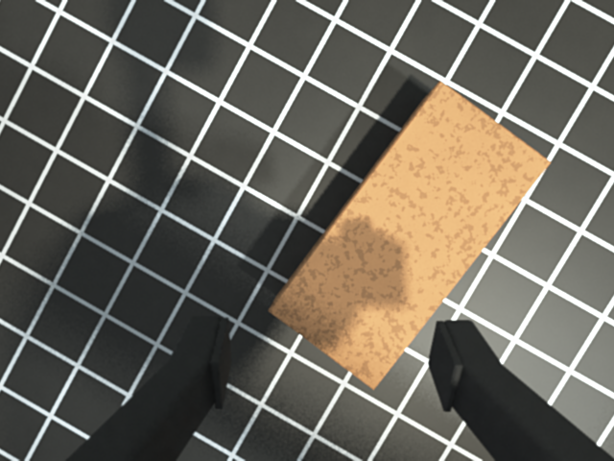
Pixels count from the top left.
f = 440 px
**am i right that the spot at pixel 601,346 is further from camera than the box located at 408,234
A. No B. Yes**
B. Yes

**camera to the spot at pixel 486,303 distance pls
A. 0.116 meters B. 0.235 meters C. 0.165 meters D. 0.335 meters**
B. 0.235 meters

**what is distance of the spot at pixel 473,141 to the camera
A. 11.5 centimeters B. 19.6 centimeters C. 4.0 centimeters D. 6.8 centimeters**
B. 19.6 centimeters

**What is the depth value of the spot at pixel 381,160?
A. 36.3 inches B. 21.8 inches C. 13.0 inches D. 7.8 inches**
D. 7.8 inches

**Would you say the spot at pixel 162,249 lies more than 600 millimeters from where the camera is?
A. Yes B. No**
B. No

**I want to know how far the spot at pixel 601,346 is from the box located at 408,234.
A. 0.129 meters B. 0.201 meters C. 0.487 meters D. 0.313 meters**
A. 0.129 meters

